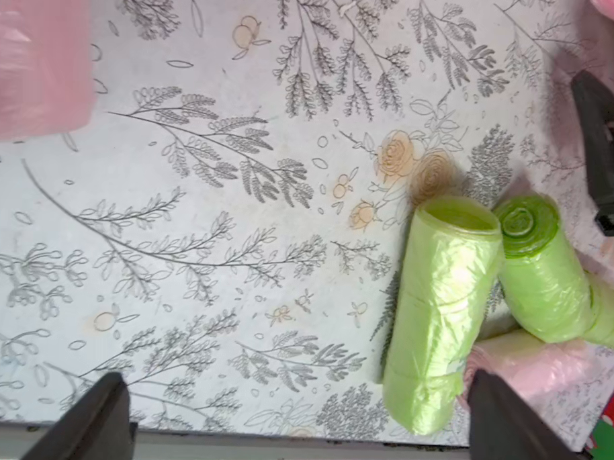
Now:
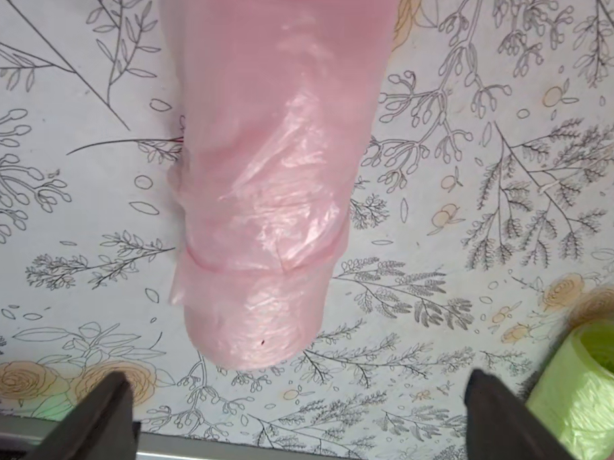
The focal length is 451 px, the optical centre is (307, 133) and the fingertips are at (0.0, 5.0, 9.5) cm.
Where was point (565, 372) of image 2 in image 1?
[419, 249]
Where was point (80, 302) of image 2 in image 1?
out of view
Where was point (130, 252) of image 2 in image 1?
out of view
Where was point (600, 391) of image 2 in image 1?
[450, 248]
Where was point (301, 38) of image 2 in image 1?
out of view
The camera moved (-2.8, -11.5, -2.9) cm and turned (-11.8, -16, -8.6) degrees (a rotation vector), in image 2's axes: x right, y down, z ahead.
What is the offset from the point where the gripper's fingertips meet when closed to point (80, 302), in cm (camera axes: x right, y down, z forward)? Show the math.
Match in image 1: out of view, so can't triangulate
Depth by eye: about 18.4 cm
Right of the camera: about -9.2 cm
Down from the camera: about 6.4 cm
From the fingertips = (right, down, depth) - fingertips = (-9.2, 6.4, 18.4) - (0.0, 5.0, 9.5) = (-9.2, 1.4, 8.9) cm
Between the fingers? no
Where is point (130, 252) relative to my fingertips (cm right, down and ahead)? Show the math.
Match in image 1: out of view, so can't triangulate
Depth by eye: about 17.7 cm
Right of the camera: about -6.9 cm
Down from the camera: about 4.4 cm
From the fingertips = (right, down, depth) - fingertips = (-6.9, 4.4, 17.7) - (0.0, 5.0, 9.5) = (-6.9, -0.6, 8.2) cm
Between the fingers? no
